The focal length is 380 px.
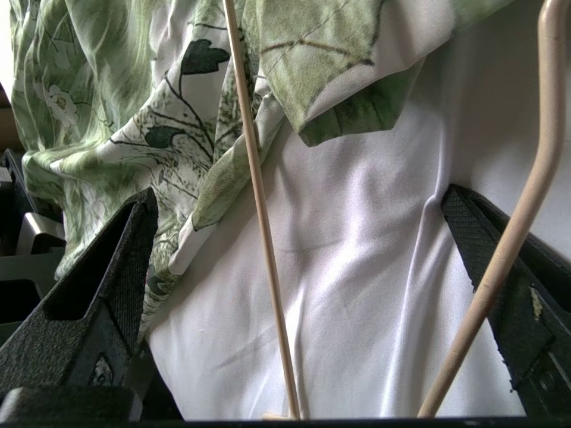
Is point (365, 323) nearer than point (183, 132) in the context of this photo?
Yes

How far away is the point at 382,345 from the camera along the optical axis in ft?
0.390

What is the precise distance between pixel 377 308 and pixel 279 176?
0.062 meters

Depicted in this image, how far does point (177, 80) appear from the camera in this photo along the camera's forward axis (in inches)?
6.86

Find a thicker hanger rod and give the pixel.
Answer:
[523,219]

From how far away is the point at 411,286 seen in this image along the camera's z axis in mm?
110

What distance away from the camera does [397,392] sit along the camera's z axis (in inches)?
4.60

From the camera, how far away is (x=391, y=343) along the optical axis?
0.116 m

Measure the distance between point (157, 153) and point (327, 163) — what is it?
0.399 ft

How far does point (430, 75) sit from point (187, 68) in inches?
4.41

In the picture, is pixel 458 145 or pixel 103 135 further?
pixel 103 135

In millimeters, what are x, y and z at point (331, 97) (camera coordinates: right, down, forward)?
(12, -30, 99)

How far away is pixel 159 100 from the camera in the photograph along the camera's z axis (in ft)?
0.598

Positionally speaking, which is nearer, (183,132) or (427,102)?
(427,102)

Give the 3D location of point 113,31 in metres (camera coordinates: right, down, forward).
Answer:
(-0.103, -0.109, 0.223)

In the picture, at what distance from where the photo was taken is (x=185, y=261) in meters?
0.203

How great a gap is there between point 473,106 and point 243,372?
0.532ft

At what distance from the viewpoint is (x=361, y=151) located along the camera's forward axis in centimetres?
11.9
